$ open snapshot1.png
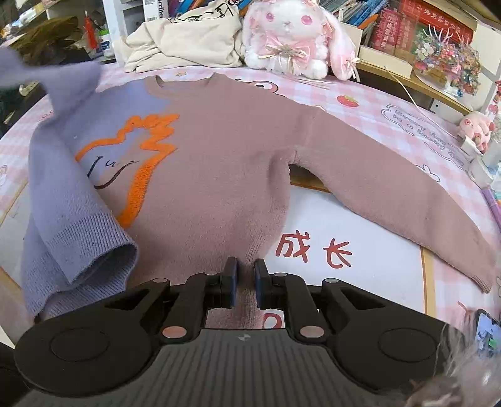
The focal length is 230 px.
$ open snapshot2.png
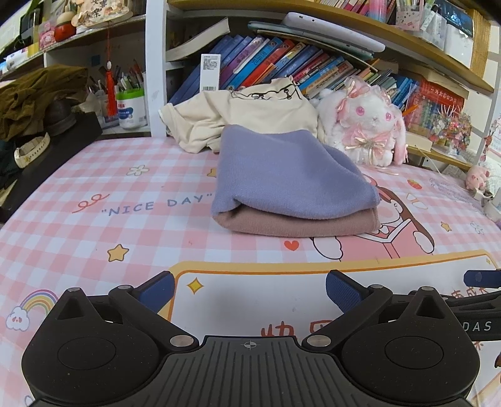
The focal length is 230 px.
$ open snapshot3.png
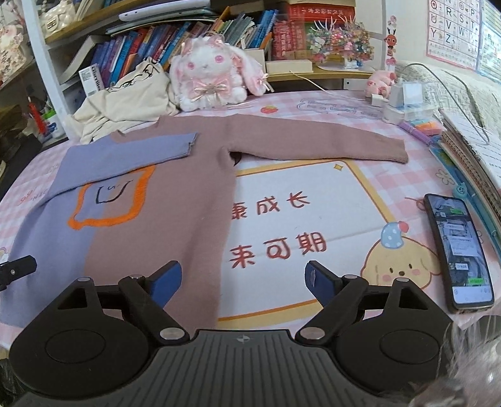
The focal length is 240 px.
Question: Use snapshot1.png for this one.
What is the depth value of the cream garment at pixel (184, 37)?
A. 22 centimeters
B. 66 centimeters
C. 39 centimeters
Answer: C. 39 centimeters

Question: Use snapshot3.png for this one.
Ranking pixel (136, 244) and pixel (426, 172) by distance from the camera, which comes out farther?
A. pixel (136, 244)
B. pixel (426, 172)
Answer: B. pixel (426, 172)

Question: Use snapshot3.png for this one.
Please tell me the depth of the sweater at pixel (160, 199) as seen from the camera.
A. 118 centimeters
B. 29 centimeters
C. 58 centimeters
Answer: B. 29 centimeters

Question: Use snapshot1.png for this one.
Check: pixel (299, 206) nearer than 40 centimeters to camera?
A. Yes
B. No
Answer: A. Yes

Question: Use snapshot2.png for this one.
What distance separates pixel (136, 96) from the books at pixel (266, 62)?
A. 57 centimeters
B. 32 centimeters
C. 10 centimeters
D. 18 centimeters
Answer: B. 32 centimeters

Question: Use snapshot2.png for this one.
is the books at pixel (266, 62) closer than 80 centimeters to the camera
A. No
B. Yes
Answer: B. Yes

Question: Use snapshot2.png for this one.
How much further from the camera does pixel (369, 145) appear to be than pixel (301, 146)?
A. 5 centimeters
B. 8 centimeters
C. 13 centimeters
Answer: B. 8 centimeters

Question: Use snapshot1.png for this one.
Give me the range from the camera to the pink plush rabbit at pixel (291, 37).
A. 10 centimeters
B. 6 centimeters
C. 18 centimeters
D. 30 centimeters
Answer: D. 30 centimeters

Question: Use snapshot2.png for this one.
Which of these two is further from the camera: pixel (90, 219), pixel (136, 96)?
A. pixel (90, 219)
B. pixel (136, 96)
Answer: B. pixel (136, 96)

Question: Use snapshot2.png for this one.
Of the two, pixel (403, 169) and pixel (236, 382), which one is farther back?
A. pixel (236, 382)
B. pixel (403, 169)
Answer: B. pixel (403, 169)

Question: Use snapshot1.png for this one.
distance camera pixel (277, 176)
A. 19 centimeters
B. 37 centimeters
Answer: A. 19 centimeters

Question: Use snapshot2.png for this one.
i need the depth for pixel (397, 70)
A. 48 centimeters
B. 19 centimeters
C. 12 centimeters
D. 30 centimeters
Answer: A. 48 centimeters

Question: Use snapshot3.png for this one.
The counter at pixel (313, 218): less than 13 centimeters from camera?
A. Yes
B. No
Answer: B. No

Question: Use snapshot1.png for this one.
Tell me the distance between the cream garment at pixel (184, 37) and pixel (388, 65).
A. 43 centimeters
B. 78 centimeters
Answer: A. 43 centimeters

